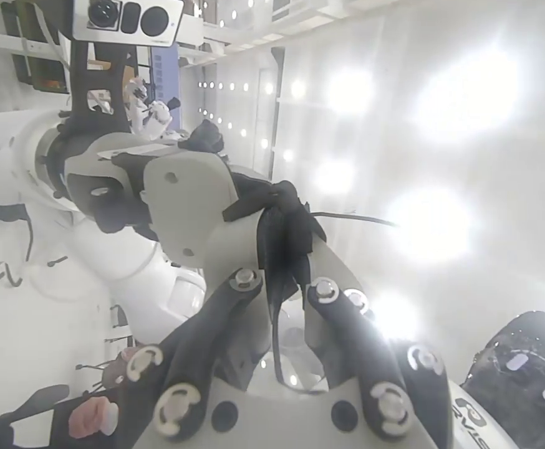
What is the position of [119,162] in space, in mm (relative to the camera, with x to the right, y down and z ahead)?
(-81, -33, 155)

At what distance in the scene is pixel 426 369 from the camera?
6.7cm

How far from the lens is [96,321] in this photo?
12.744 feet

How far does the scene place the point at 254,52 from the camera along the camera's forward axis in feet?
21.53

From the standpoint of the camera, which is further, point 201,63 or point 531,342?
point 201,63

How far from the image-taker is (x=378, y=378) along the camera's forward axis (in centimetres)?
6.1

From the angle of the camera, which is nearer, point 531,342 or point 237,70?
point 531,342

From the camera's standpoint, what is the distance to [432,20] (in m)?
3.90

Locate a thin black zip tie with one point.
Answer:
[358, 218]

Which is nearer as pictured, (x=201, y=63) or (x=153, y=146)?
(x=153, y=146)

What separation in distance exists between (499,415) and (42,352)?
312.7cm

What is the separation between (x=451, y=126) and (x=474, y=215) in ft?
4.24

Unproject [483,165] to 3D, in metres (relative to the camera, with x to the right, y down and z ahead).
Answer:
(2.710, -0.752, 3.339)

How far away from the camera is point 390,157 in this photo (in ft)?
14.56

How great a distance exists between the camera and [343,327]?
0.08 m

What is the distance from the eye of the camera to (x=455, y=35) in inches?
143.73

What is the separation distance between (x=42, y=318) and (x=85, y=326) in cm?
108.8

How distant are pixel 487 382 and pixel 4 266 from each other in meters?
2.73
